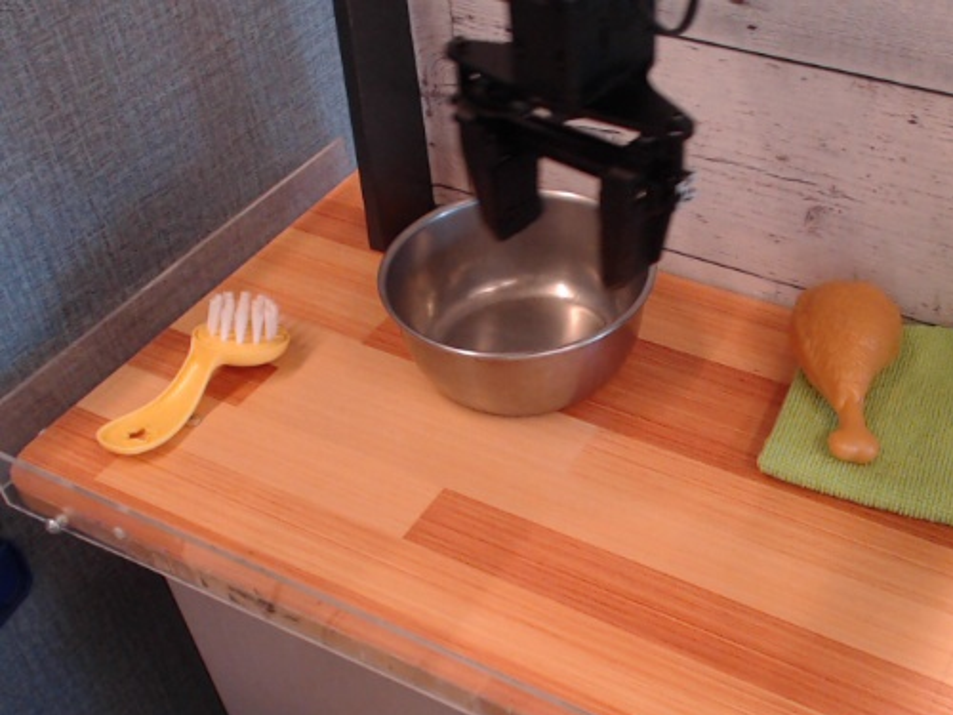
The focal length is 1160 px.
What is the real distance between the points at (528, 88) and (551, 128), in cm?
2.2
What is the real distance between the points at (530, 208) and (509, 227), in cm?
1.3
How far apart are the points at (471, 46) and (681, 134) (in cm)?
9.4
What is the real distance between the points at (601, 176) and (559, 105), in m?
0.026
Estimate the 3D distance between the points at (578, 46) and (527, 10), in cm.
2.0
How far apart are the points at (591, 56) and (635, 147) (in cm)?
3.2
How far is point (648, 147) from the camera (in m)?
0.378
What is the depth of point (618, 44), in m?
0.378
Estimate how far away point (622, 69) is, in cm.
38.5
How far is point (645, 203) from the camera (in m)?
0.384
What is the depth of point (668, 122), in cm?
36.8
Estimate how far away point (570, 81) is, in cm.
36.8
